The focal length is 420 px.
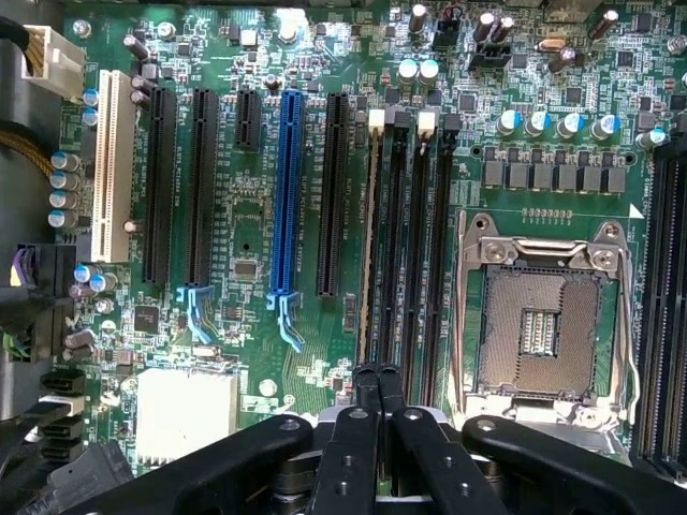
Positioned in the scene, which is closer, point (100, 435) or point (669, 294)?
point (669, 294)

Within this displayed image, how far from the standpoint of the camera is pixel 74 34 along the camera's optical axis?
0.20 meters

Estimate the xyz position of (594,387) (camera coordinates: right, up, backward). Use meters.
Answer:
(0.112, -0.056, -0.186)

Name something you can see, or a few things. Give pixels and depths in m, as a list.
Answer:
- ram [373, 247]: 0.191 m
- CPU socket [542, 311]: 0.186 m

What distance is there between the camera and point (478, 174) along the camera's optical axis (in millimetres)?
189

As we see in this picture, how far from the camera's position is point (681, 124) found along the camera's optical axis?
17.7cm

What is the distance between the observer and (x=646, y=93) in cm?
18.3

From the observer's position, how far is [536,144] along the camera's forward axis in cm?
18.7

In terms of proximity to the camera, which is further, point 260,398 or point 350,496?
point 260,398

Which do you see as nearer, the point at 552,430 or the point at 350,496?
the point at 350,496

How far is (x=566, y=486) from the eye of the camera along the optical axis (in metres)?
0.08

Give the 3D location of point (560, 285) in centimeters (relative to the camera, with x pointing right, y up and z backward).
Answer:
(9.6, -1.0, -18.6)

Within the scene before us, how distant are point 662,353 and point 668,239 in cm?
5.0

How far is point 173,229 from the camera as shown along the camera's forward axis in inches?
7.87

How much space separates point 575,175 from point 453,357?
0.10 meters

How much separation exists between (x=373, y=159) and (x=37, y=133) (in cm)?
15.6

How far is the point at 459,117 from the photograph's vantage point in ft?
0.57

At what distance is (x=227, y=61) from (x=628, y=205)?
0.634ft
